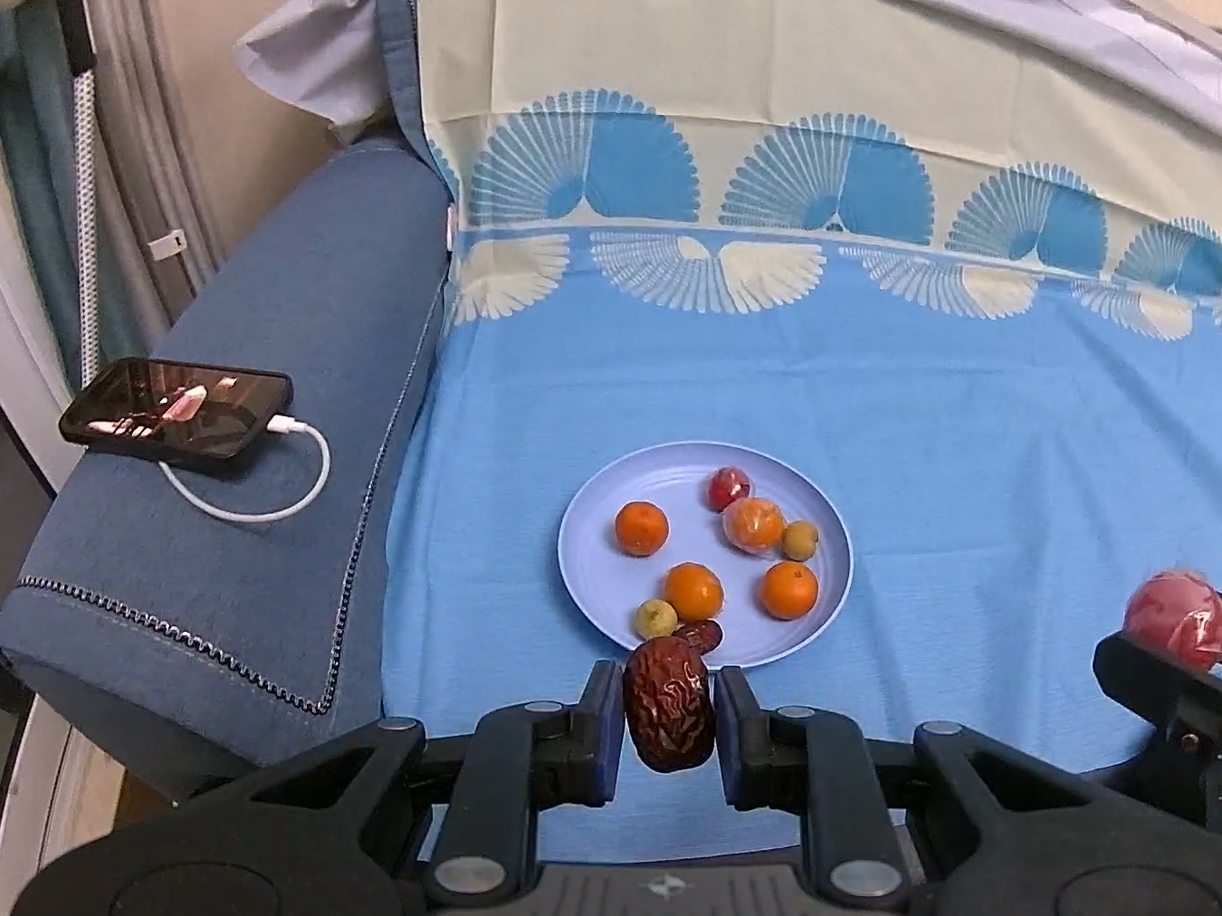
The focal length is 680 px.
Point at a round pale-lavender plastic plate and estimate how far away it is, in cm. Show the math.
Location: (608, 583)
Edge pixels: (561, 521), (849, 583)
Span in the image = √((849 - 561)² + (583 - 521)²) = 295 px
True span ≈ 19.9 cm
Distance from the camera = focal length · true span / span in the image = 680 · 19.9 / 295 = 45.9 cm
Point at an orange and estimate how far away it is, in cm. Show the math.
Location: (789, 587)
Edge pixels: (758, 590), (817, 590)
Span in the image = 817 - 758 = 59 px
True span ≈ 3.8 cm
Distance from the camera = focal length · true span / span in the image = 680 · 3.8 / 59 = 43.8 cm
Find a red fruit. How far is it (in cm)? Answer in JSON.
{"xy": [1177, 612], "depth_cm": 13.3}
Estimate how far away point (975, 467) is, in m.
0.540
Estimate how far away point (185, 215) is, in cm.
75.4
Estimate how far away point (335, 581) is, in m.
0.368
